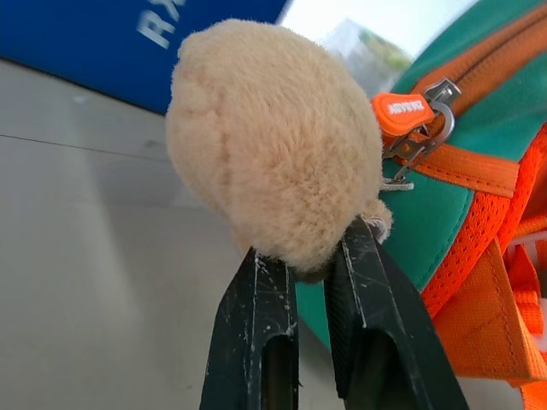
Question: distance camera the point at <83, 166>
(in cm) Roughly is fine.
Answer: Somewhere near 21 cm.

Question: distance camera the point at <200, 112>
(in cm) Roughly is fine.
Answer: Somewhere near 7 cm.

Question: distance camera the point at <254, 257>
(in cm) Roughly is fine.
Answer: Somewhere near 7 cm.

